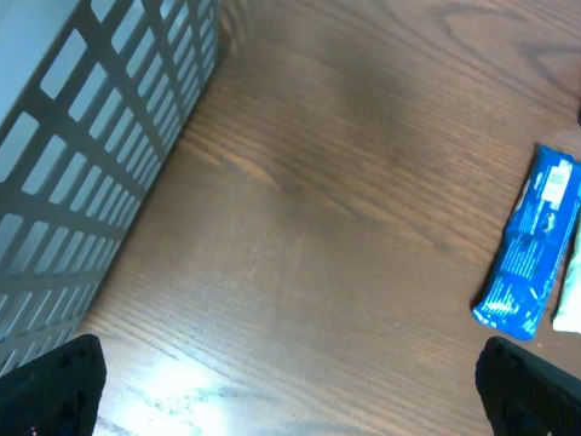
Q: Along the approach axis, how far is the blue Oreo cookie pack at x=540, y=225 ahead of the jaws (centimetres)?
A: 26.3 cm.
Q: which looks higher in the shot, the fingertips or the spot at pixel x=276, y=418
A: The fingertips.
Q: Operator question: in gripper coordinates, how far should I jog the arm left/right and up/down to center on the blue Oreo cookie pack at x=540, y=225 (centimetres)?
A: 24.2 cm right and 9.8 cm down.
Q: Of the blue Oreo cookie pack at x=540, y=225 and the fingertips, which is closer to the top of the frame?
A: The blue Oreo cookie pack at x=540, y=225.
